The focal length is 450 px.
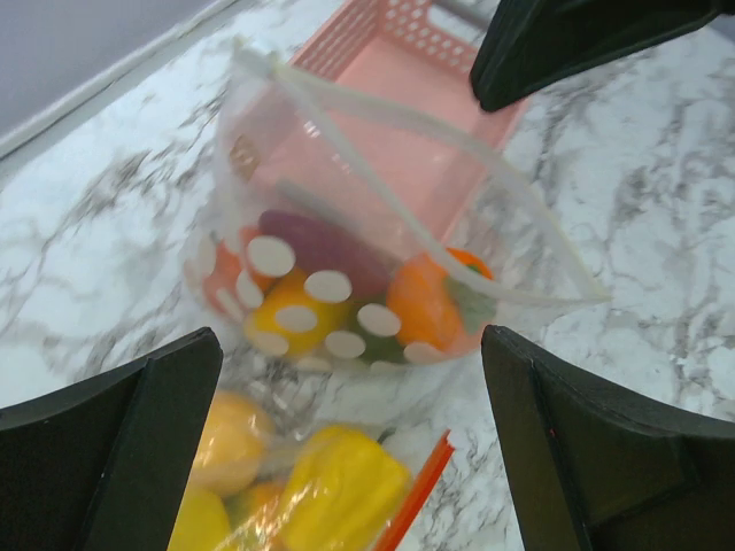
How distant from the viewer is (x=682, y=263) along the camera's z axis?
49.5 centimetres

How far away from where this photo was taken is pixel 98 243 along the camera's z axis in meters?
0.415

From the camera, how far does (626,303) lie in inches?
18.44

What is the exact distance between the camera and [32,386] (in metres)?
0.367

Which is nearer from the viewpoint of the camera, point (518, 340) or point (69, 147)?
point (518, 340)

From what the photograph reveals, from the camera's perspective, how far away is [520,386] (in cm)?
11.6

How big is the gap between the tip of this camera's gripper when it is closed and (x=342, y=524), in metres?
0.184

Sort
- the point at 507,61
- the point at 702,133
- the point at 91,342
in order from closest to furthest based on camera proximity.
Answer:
the point at 507,61
the point at 91,342
the point at 702,133

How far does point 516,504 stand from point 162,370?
0.323 feet

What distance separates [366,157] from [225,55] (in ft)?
0.676

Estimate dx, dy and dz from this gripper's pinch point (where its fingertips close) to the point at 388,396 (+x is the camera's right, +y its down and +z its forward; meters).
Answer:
(0.022, 0.084, 0.254)

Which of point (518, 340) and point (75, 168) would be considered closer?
point (518, 340)

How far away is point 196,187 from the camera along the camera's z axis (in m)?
0.448

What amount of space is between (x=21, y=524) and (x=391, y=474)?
249mm

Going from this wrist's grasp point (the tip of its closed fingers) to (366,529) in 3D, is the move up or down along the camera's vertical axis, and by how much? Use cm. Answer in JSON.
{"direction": "down", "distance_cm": 13.8}

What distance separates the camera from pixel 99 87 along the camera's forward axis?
1.578 ft

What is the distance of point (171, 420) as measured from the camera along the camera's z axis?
11.2cm

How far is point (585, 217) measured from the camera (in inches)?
19.65

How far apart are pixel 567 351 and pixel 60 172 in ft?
1.729

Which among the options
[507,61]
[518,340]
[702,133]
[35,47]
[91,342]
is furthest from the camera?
[702,133]

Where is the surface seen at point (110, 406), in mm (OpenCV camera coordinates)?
(-51, 24, 86)

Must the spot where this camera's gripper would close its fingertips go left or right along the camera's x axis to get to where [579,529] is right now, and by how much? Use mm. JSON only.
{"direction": "right", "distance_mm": 46}

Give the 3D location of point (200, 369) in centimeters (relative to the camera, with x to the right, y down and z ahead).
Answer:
(-5.0, 2.5, 13.0)

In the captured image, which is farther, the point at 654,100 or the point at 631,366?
the point at 654,100

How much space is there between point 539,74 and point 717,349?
0.452 m

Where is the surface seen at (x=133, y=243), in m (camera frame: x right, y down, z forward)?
(-0.223, -0.035, 0.419)
